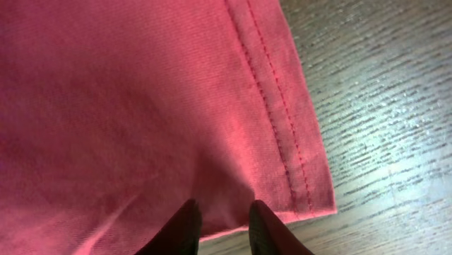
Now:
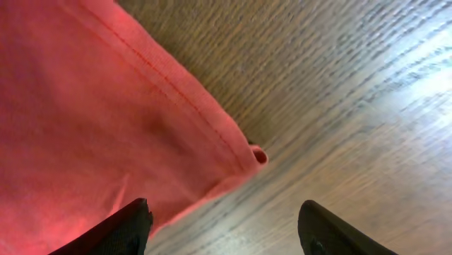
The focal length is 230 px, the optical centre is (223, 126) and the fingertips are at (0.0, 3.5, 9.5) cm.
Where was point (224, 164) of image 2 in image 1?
[278, 197]
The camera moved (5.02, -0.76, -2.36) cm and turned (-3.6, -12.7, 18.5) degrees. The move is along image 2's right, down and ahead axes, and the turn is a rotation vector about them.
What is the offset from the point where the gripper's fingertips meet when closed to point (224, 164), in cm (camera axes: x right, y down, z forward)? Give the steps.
In image 1: (278, 197)
Lens distortion: small
Corrected for the turn = (278, 197) rotated by (3.6, 12.7, -18.5) degrees = (353, 156)
Shift in x = 353 − 224 = 129 px
Pixels from centre = 353 − 223 = 130 px
Depth = (focal length × move right − pixels from centre × move ahead) ÷ shift = (230 × 5.02 − 130 × (-2.36)) ÷ 129 = (1154.6 − (-306.8)) ÷ 129 = 1461.4 ÷ 129 = 11.3 cm
Right of the camera = (x − centre x) × depth ÷ focal length = (224 − 223) × 11.3 ÷ 230 = 0.0 cm
Down from the camera = (y − centre y) × depth ÷ focal length = (164 − 126) × 11.3 ÷ 230 = 1.9 cm
From the fingertips = (right, down, depth) − fingertips = (0.0, 1.9, 11.3) − (0.0, 3.5, 9.5) = (0.0, -1.6, 1.8) cm
Between the fingers? no
